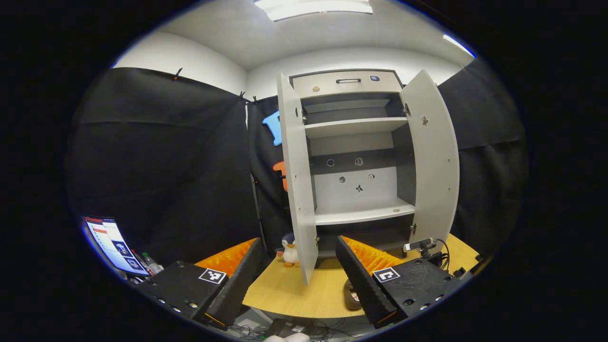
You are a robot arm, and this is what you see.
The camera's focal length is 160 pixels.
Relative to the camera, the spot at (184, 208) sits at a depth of 66.1 centimeters.
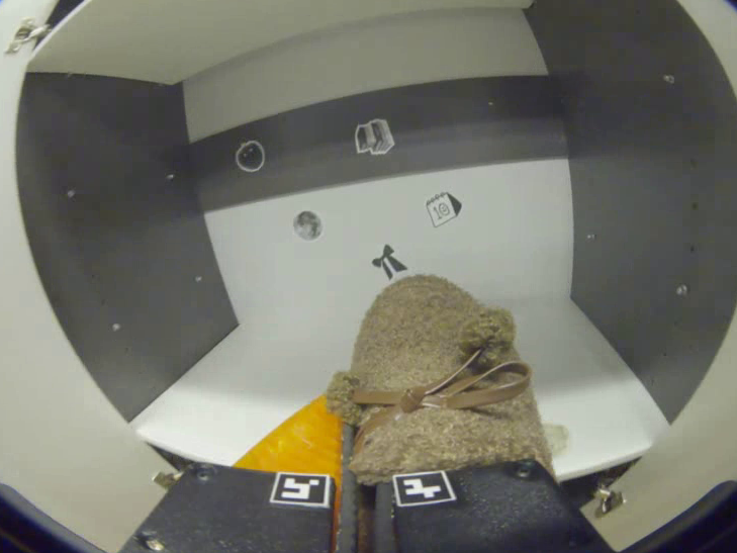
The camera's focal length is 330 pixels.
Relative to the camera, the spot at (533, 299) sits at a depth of 41.4 centimeters.
